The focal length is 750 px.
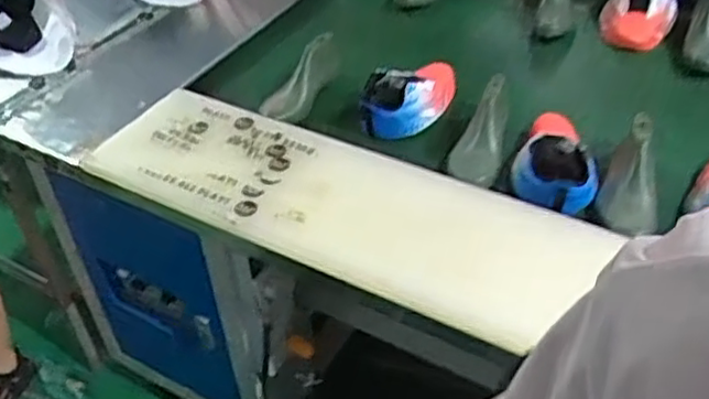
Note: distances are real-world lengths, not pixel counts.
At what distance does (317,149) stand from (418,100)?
20.8cm

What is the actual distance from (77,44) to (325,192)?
2.426 ft

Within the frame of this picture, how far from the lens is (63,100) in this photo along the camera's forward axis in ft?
4.827

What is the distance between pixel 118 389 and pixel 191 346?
42.3 centimetres

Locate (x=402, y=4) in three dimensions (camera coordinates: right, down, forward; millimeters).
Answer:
(104, -421, 1613)

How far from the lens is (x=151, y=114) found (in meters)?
1.323

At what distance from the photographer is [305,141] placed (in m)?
1.223

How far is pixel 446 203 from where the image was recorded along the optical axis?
1105 mm

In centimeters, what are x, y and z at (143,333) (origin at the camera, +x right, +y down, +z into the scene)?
(-45.5, 28.9, 160.8)

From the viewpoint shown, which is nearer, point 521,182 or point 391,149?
point 521,182

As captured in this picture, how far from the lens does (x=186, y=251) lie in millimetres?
1263

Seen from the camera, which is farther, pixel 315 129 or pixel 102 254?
pixel 102 254

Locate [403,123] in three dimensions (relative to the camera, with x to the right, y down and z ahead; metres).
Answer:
(0.086, -0.133, 1.312)

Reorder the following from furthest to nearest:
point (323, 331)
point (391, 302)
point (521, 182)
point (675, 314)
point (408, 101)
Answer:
point (323, 331), point (408, 101), point (521, 182), point (391, 302), point (675, 314)

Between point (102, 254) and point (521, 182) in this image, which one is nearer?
point (521, 182)

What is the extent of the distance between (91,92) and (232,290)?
1.799ft

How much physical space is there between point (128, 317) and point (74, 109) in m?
0.458

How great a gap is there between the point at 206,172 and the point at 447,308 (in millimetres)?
449

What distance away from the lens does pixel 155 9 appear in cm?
176.1

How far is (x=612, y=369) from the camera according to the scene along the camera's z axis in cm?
26.3

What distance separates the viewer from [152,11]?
1.765 m

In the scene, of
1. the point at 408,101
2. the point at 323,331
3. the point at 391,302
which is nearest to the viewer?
the point at 391,302

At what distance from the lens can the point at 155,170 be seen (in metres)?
1.215
